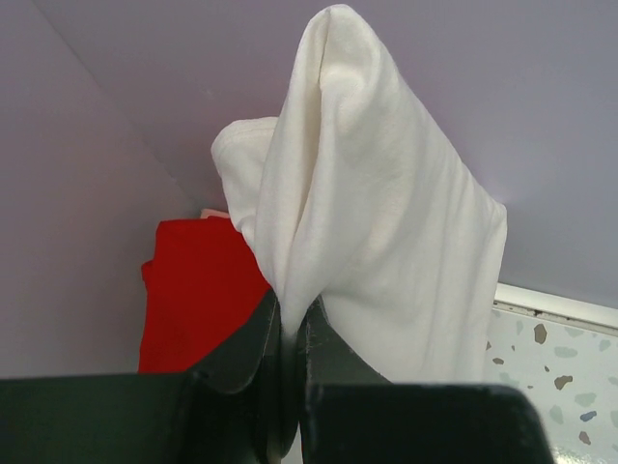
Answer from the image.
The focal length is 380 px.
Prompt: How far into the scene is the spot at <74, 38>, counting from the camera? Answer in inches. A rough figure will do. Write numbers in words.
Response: Ten inches

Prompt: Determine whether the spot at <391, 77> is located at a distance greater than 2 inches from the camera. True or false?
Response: True

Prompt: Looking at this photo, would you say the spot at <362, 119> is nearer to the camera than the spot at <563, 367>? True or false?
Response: True

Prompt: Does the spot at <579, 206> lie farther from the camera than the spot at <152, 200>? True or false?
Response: False

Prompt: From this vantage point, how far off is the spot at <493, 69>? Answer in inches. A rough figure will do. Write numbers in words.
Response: Seven inches

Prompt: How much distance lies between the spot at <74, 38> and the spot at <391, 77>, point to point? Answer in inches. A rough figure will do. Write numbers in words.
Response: Ten inches

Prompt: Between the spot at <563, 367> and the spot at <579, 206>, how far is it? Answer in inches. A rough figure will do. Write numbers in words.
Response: Eight inches

